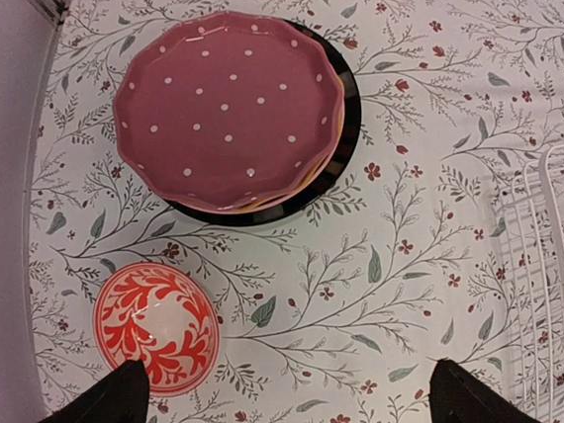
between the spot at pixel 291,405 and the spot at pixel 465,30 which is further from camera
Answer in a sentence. Of the spot at pixel 291,405 and the spot at pixel 465,30, the one farther from the camera is the spot at pixel 465,30.
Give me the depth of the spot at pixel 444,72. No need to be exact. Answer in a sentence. The range from the camera to the spot at pixel 444,72 is 329 mm.
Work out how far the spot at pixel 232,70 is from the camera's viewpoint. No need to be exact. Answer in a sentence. The spot at pixel 232,70 lies at roughly 284 mm from the camera.
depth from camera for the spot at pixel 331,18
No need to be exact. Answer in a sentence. Looking through the camera, the spot at pixel 331,18 is about 344 mm away.
